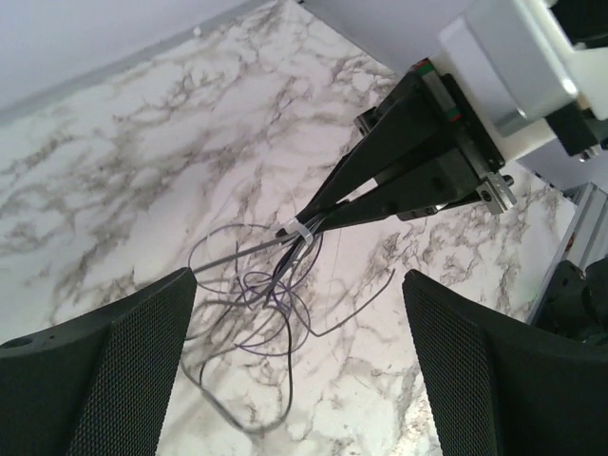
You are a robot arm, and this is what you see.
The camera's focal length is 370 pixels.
**Question:** Tell me if the spot at pixel (32,382) is nearer to the camera than 14 cm.
A: No
B: Yes
**Answer:** B: Yes

**Question:** So how far away from us is the spot at pixel (65,259) in this picture?
A: 43.1 cm
B: 78.8 cm
**Answer:** A: 43.1 cm

**Question:** How far is the spot at pixel (591,173) from me, looking through this camera?
A: 100.5 cm
B: 69.3 cm
**Answer:** B: 69.3 cm

**Question:** How far is the spot at pixel (218,443) located from the spot at pixel (303,406)?
A: 4.0 cm
B: 9.6 cm
C: 6.2 cm
D: 14.8 cm
**Answer:** B: 9.6 cm

**Question:** Along the viewing direction, how far away is the spot at pixel (218,443)?
A: 37.9 cm
B: 14.8 cm
C: 60.6 cm
D: 23.7 cm
**Answer:** A: 37.9 cm

**Question:** The spot at pixel (484,311): less than 5 cm from camera?
A: Yes
B: No
**Answer:** B: No

